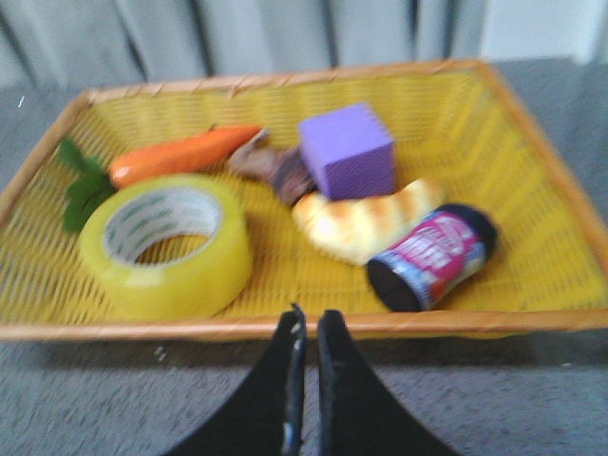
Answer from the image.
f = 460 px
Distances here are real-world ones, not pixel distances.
What distance is there between pixel column 100, row 132 and pixel column 135, row 275? A rough figure will do. Answer: ~21 centimeters.
What's the depth to pixel column 208, row 325? A rough figure will do. Answer: ~24 centimeters.
So how far away from us is pixel column 150, row 199 in this picture? A rough figure will do. Answer: ~36 centimeters.
For pixel column 100, row 132 and pixel column 366, row 168, whose distance to the camera is larger? Answer: Pixel column 100, row 132.
Hey, which is nearer the camera, pixel column 86, row 151 or pixel column 135, row 275? Answer: Pixel column 135, row 275.
